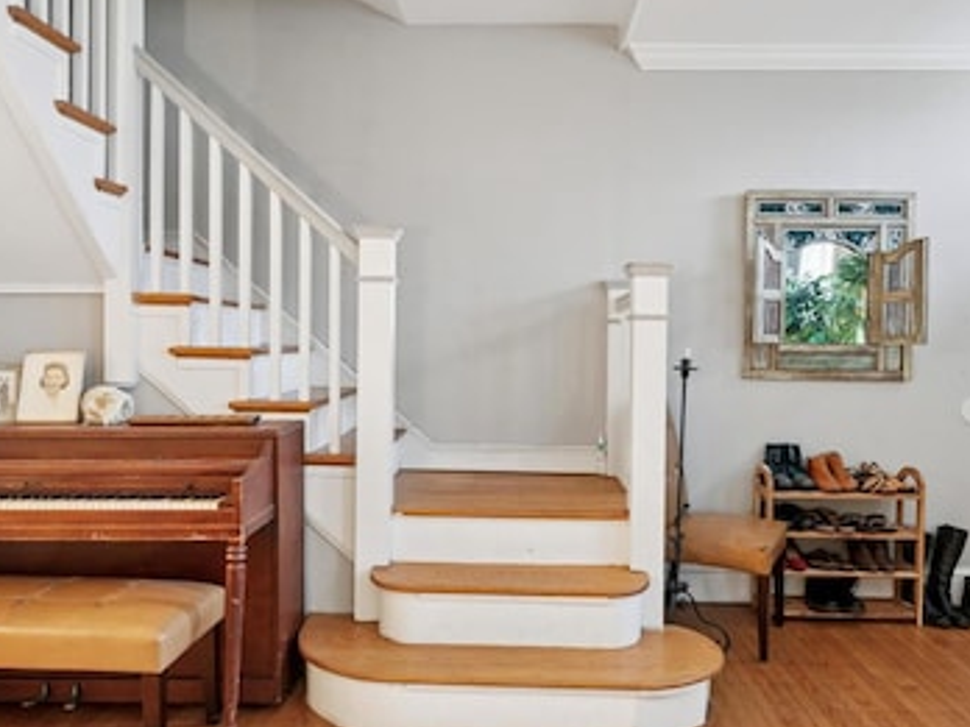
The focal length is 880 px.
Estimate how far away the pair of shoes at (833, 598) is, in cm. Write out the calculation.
Opposite edges: (803, 600), (862, 601)
Real size ≈ 26.6 cm
Size in pixels = √((862 - 803)² + (601 - 600)²) = 59 px
Distance from the camera = focal length · real size / size in pixels = 880 · 26.6 / 59 = 396.7 cm
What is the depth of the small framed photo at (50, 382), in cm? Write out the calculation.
Opposite edges: (52, 350), (52, 423)
Real size ≈ 25.5 cm
Size in pixels = 423 - 350 = 73 px
Distance from the camera = focal length · real size / size in pixels = 880 · 25.5 / 73 = 307.4 cm
